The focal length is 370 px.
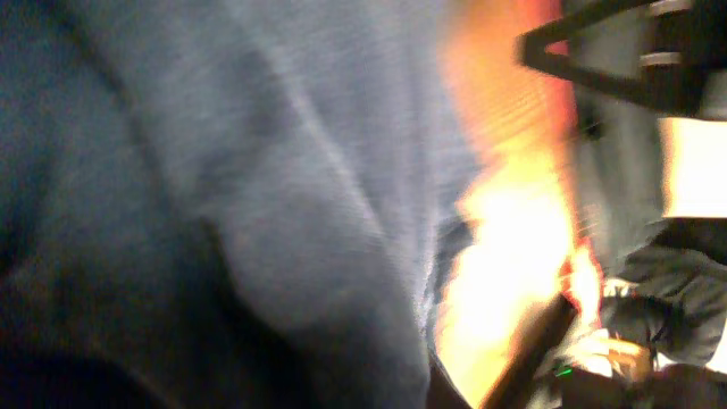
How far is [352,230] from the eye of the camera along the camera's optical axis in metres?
0.214

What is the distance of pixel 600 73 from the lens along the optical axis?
180 millimetres

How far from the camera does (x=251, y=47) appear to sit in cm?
18.4

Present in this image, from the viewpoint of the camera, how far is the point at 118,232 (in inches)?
5.73

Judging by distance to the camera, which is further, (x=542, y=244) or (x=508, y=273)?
(x=542, y=244)

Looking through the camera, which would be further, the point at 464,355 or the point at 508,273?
the point at 508,273

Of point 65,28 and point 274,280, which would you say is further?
point 274,280

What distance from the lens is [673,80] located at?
6.36 inches

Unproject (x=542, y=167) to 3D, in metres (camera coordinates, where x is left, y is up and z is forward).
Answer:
(-0.206, 0.044, 0.430)

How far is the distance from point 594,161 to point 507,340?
12.41 inches

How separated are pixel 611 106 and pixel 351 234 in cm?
51.3

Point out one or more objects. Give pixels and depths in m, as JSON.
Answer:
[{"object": "blurred navy cloth", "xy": [228, 205], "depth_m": 0.176}]

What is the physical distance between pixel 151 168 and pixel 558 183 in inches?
17.78

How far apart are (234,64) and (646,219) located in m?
0.793

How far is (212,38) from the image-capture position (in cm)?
17.0

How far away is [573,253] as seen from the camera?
0.493 m

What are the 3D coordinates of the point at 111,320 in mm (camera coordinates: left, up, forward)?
(100, -45, 144)

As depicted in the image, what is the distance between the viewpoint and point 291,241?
19.3 cm
